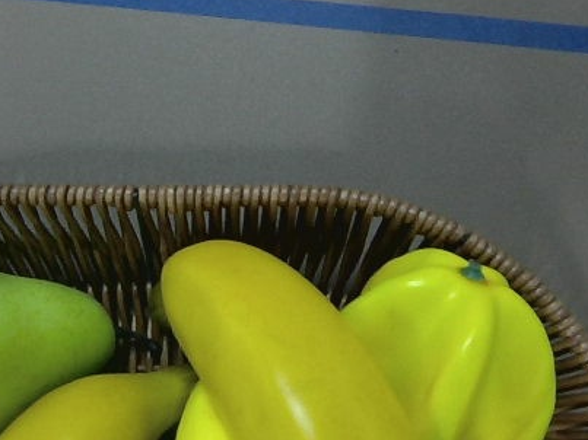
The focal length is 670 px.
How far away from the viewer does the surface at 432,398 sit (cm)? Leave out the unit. 17.6
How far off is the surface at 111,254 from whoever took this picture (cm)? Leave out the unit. 23.8
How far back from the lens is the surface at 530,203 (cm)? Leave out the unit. 26.0
